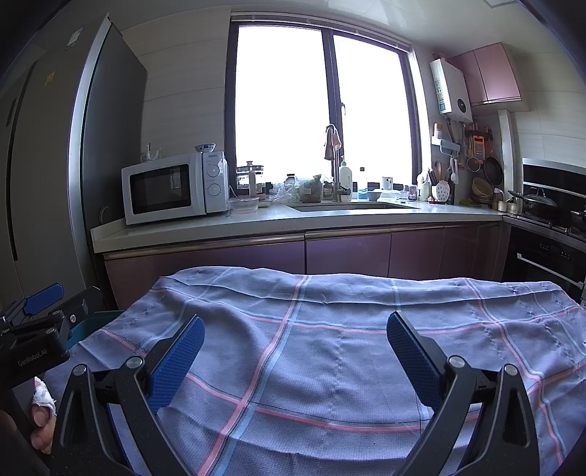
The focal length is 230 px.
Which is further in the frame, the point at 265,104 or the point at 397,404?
the point at 265,104

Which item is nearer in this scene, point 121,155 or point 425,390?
point 425,390

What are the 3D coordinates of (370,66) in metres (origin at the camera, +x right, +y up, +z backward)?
(0.572, 1.415, -1.190)

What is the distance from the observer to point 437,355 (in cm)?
6.7

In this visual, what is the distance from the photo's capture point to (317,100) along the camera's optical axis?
120.0 centimetres

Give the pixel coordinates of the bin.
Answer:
(92, 326)

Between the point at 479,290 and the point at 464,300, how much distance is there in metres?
0.06

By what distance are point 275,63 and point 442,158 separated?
4.458ft

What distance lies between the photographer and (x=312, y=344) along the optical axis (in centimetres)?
25.7

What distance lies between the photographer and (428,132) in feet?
4.20

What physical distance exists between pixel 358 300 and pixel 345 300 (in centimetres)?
2.2

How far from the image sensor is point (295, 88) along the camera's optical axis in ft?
3.78

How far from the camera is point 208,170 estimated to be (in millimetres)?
756

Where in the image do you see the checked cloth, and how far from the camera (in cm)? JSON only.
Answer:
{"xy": [330, 348], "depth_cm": 24.9}

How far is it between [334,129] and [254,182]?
0.47 m

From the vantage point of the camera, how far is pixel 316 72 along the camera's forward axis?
3.727 ft

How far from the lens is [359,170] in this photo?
1203mm

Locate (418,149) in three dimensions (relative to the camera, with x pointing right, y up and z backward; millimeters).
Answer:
(965, 811, -1430)

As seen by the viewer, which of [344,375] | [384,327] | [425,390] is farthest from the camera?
[384,327]
